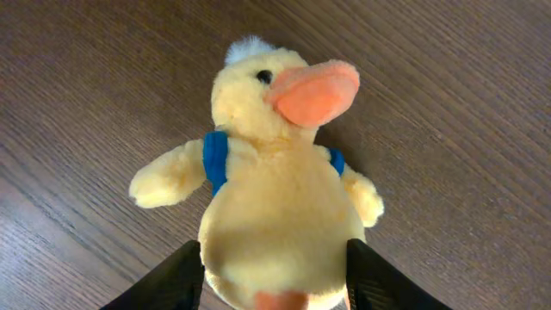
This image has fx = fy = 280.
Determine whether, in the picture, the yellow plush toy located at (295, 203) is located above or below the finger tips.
above
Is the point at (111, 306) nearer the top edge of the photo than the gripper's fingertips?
no
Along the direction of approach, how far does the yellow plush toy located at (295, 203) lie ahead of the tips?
0.007 m
